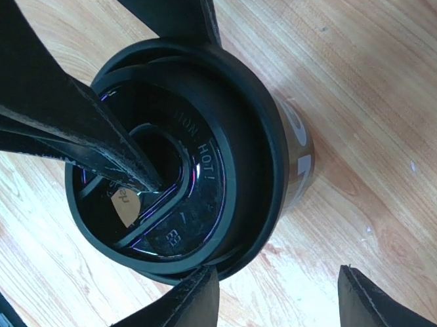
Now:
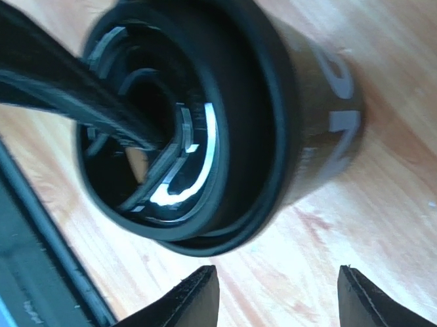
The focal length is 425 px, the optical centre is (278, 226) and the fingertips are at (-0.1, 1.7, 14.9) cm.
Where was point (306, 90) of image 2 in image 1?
[284, 141]
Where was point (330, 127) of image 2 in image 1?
[298, 171]
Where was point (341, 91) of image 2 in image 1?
[301, 139]
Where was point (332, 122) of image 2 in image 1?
[299, 167]
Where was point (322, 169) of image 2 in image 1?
[289, 204]
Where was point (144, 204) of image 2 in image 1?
[144, 241]
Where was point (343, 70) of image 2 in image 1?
[299, 120]
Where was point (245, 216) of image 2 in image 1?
[238, 247]
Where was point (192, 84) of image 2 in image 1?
[204, 138]
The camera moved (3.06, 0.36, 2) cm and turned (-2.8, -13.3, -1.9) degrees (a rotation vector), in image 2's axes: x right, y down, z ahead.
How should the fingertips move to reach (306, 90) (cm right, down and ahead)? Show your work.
Match in image 1: (284, 141)
Lens distortion: small
Without the rotation = (284, 141) rotated by (2.8, 13.3, 1.9) degrees = (389, 118)
Disparity in x = 389 - 306 = 83 px
Pixels from centre = 389 - 278 = 111 px
Depth = (focal length × move right - pixels from centre × move ahead) / disparity = (425 × 3.06 - 111 × 2) / 83 = (1300.5 - 222) / 83 = 1078.5 / 83 = 13.0 cm
Right of the camera = (x - centre x) × depth / focal length = (306 - 278) × 13.0 / 425 = 0.9 cm
Down from the camera = (y - centre y) × depth / focal length = (90 - 226) × 13.0 / 425 = -4.2 cm
Offset = (right, down, depth) - fingertips = (0.9, -4.2, 13.0) - (-0.1, 1.7, 14.9) = (1.0, -5.9, -1.9) cm
Between the fingers? no
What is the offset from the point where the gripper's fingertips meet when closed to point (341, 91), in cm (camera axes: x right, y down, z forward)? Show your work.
Match in image 1: (301, 139)
Lens distortion: small
Without the rotation = (301, 139) rotated by (2.8, 13.3, 1.9) degrees = (407, 115)
Disparity in x = 407 - 341 = 66 px
Pixels from centre = 407 - 278 = 129 px
Depth = (focal length × move right - pixels from centre × move ahead) / disparity = (425 × 3.06 - 129 × 2) / 66 = (1300.5 - 258) / 66 = 1042.5 / 66 = 15.8 cm
Right of the camera = (x - centre x) × depth / focal length = (341 - 278) × 15.8 / 425 = 2.3 cm
Down from the camera = (y - centre y) × depth / focal length = (91 - 226) × 15.8 / 425 = -5.0 cm
Offset = (right, down, depth) - fingertips = (2.3, -5.0, 15.8) - (-0.1, 1.7, 14.9) = (2.4, -6.7, 0.9) cm
Between the fingers? no
